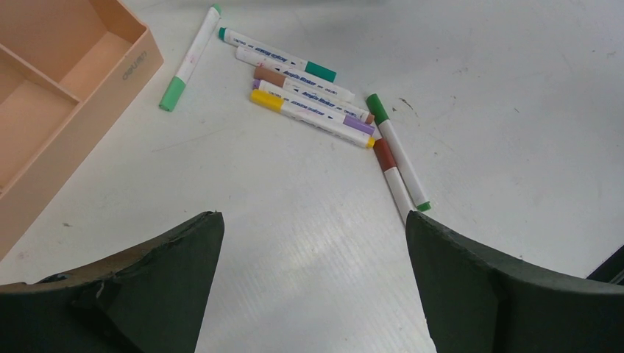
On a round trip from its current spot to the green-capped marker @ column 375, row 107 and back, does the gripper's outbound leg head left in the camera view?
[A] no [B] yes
A
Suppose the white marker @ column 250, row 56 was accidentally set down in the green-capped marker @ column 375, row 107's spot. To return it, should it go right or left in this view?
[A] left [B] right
A
